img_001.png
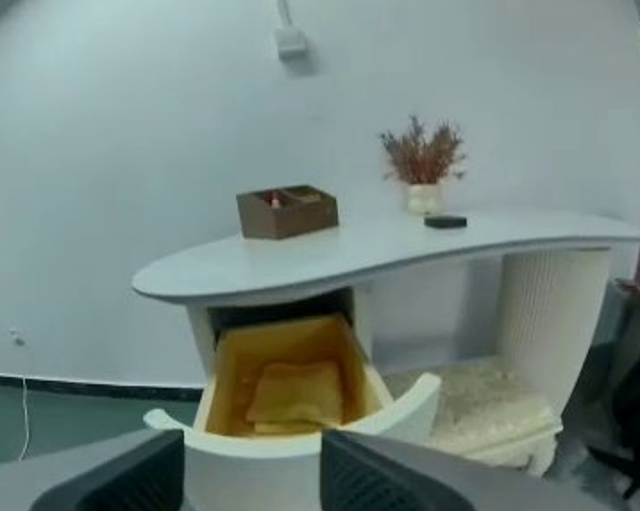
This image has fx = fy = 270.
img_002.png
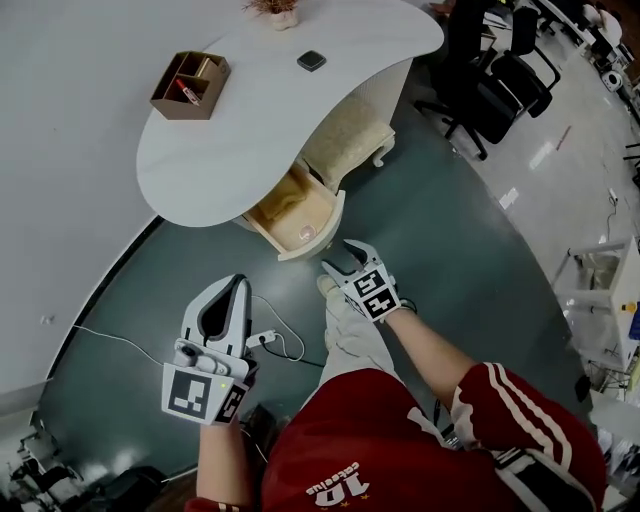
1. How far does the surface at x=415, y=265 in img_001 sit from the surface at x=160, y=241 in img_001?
88.3cm
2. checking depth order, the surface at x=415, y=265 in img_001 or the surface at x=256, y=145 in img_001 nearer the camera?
The surface at x=415, y=265 in img_001
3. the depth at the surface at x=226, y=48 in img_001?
77.7cm
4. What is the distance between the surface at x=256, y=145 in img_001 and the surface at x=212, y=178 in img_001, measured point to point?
18.4cm
